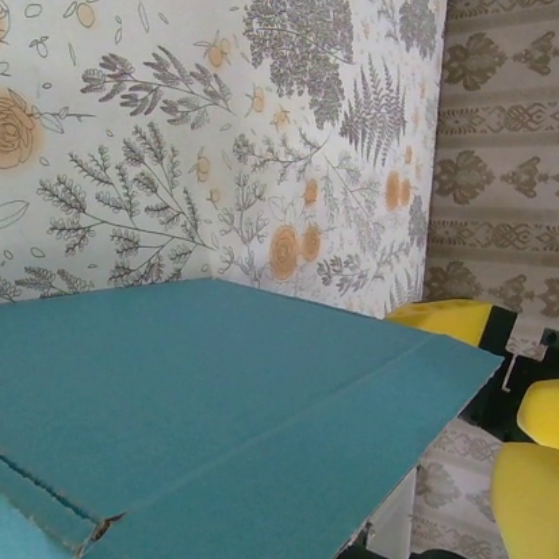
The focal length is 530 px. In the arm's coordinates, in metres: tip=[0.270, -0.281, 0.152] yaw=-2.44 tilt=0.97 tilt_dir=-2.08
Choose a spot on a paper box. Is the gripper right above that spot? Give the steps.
Paper box: pixel (168, 416)
Spot straight below the gripper: (125, 438)
Offset right in the picture ≈ 0.019 m
Offset up in the picture ≈ -0.003 m
Picture right, in the arm's axes = (cos(yaw), sin(yaw)) = (cos(-2.44), sin(-2.44)) = (-0.764, -0.645)
Picture up, in the arm's axes = (-sin(yaw), cos(yaw)) = (0.645, -0.764)
Move = offset right × picture right + offset up × picture up = 0.019 × (-0.764, -0.645) + (-0.003) × (0.645, -0.764) = (-0.016, -0.010) m
New position = tip + move = (0.270, -0.281) + (-0.016, -0.010) = (0.254, -0.291) m
Length of the move = √((-0.016)² + (-0.010)²) = 0.019 m
Lined up (within 0.02 m)? 0.019 < 0.02, so yes
